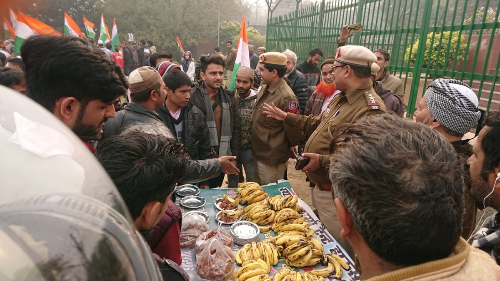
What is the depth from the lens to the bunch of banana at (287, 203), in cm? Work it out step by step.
Edge pixels: (269, 206), (301, 206)
Physical size across the view ≈ 35.1 cm
Size in the image = 301 - 269 = 32 px
Focal length ≈ 290 px
Distance = focal length * physical size / size in the image = 290 * 35.1 / 32 = 318.1 cm
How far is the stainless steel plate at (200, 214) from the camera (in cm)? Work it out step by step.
Edge pixels: (183, 214), (209, 221)
Physical size across the view ≈ 27.2 cm
Size in the image = sqrt((209 - 183)^2 + (221 - 214)^2) = 27 px
Distance = focal length * physical size / size in the image = 290 * 27.2 / 27 = 292.1 cm
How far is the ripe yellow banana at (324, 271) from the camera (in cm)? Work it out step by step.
Edge pixels: (312, 274), (333, 265)
Physical size across the view ≈ 18.2 cm
Size in the image = sqrt((333 - 312)^2 + (274 - 265)^2) = 23 px
Distance = focal length * physical size / size in the image = 290 * 18.2 / 23 = 229.5 cm
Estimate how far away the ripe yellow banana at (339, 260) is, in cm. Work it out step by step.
Edge pixels: (328, 253), (349, 269)
Physical size across the view ≈ 22.3 cm
Size in the image = sqrt((349 - 328)^2 + (269 - 253)^2) = 26 px
Distance = focal length * physical size / size in the image = 290 * 22.3 / 26 = 248.7 cm
